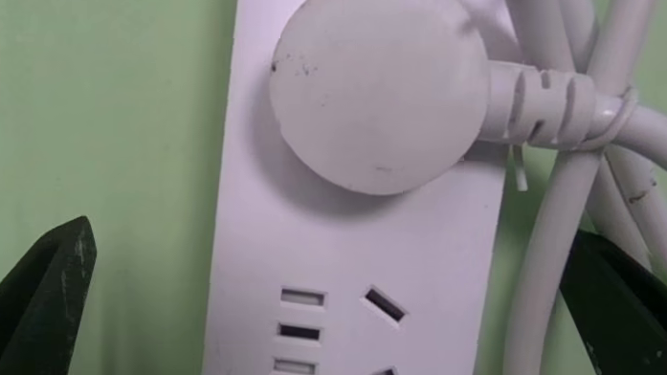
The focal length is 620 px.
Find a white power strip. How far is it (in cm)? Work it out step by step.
Location: (350, 271)
Endpoints: (214, 242), (489, 269)
Size in the image = √((489 − 214)² + (269 − 242)²) = 276 px
True size ≈ 4.7 cm
Depth = focal length × true size ÷ size in the image = 620 × 4.7 ÷ 276 = 10.6 cm
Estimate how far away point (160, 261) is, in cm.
14.1
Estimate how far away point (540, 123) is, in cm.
9.3
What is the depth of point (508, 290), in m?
0.134
